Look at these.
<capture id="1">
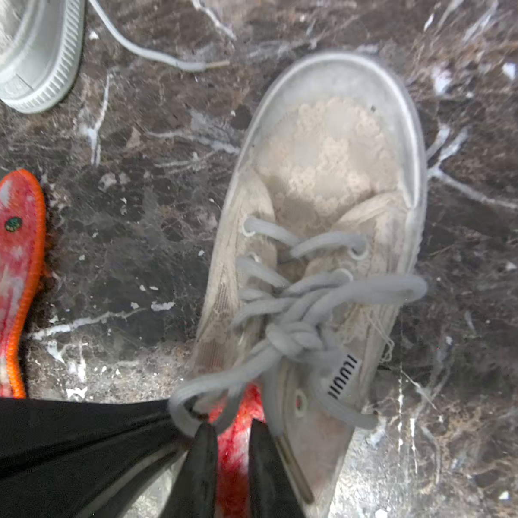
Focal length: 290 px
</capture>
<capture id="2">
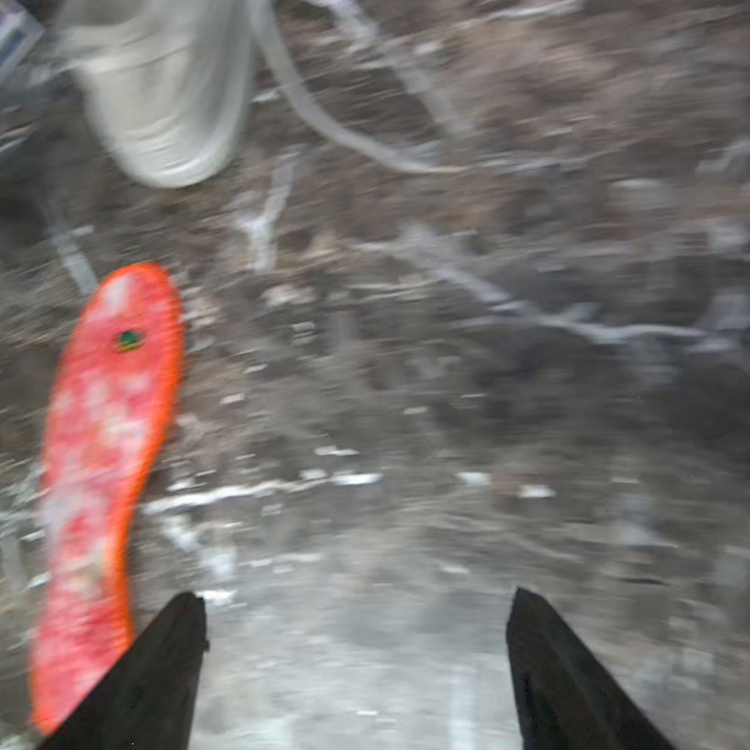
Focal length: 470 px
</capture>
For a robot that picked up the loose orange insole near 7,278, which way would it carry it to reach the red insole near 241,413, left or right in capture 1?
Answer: Right
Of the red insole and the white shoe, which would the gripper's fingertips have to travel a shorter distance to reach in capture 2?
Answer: The red insole
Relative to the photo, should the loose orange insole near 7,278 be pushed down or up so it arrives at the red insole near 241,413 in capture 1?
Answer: Down
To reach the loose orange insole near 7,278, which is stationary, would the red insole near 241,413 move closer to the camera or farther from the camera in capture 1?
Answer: Farther
